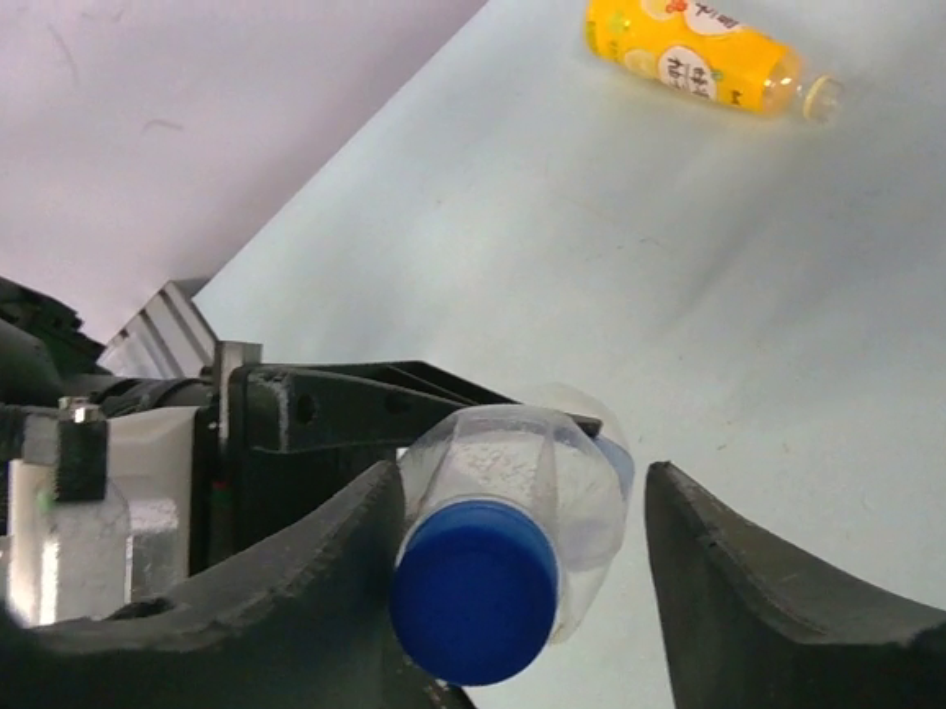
[request] Assuming the blue cap at (475, 593) and the yellow-orange bottle at (676, 41) were identical in real size, which would cover fewer pixels, the yellow-orange bottle at (676, 41) or the blue cap at (475, 593)?
[reply] The yellow-orange bottle.
[request] If you stood in front of the camera looking at it, would the yellow-orange bottle at (676, 41) be on your right?
[reply] No.
[request] With only the camera's flash as light, would the yellow-orange bottle at (676, 41) receive more flash light than the blue cap at (475, 593)?
[reply] No.
[request] If you traced a finger across the picture starting from its left side, would it hit the yellow-orange bottle at (676, 41) after the blue cap at (475, 593)?
[reply] Yes.
